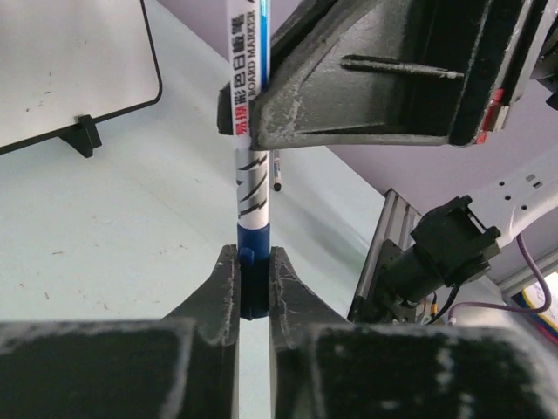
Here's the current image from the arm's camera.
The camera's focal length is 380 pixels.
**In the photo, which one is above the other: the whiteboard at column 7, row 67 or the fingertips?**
the whiteboard at column 7, row 67

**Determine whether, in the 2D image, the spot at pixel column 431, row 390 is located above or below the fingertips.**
below

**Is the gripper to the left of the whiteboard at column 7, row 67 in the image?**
nope

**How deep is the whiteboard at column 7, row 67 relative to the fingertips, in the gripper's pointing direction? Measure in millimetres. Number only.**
189

